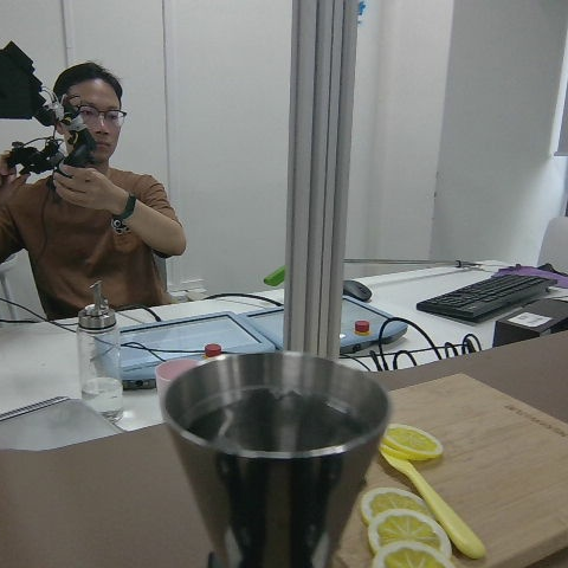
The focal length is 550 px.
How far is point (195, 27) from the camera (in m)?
2.426
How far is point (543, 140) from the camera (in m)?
2.660
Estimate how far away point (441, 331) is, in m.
1.137
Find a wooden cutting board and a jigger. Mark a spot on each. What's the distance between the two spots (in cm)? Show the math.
Wooden cutting board: at (523, 476), depth: about 48.2 cm
Jigger: at (276, 431), depth: about 12.8 cm
Offset in the image plane: about 28.2 cm
Depth offset = 48.2 - 12.8 = 35.4 cm
Straight-line distance = sqrt(offset in the image plane^2 + depth offset^2) = sqrt(28.2^2 + 35.4^2) = 45.3 cm
